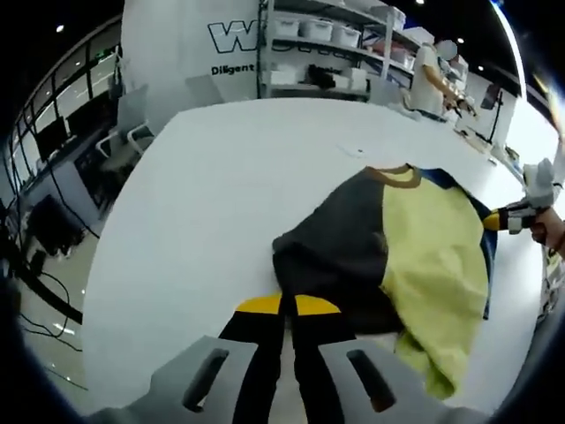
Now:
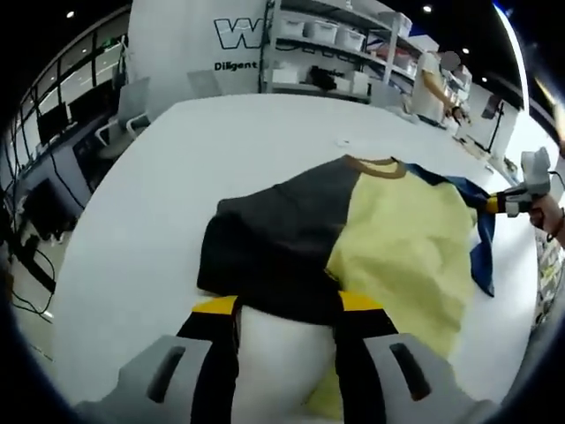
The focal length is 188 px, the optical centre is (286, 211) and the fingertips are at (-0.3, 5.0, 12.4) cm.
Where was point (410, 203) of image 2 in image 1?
[430, 212]
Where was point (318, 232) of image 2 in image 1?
[370, 252]
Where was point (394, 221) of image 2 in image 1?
[419, 233]
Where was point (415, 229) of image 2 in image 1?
[439, 238]
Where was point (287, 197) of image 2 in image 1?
[333, 219]
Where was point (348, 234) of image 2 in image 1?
[393, 251]
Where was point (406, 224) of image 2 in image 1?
[429, 235]
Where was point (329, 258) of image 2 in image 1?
[384, 275]
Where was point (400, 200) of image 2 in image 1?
[422, 210]
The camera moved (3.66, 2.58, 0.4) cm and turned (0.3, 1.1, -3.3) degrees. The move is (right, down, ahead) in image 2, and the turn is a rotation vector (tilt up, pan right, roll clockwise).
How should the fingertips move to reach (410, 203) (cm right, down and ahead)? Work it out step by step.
Match in image 1: (430, 212)
Lens distortion: too large to triangulate
Estimated depth ≈ 22.2 cm
Right of the camera ≈ 17.4 cm
Down from the camera ≈ -1.2 cm
From the fingertips = (right, down, depth) - fingertips = (17.4, -1.2, 22.2) - (-0.3, 5.0, 12.4) = (17.7, -6.2, 9.8) cm
If I closed now, would that point be between the fingertips? no
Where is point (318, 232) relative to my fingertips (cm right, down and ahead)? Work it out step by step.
Match in image 1: (370, 252)
Lens distortion: too large to triangulate
Estimated depth ≈ 16.0 cm
Right of the camera = (x - centre x) · depth / focal length = (318 - 286) · 16.0 / 188 = 2.7 cm
Down from the camera = (y - centre y) · depth / focal length = (232 - 211) · 16.0 / 188 = 1.8 cm
From the fingertips = (right, down, depth) - fingertips = (2.7, 1.8, 16.0) - (-0.3, 5.0, 12.4) = (3.0, -3.2, 3.6) cm
If I closed now, would that point be between the fingertips? no
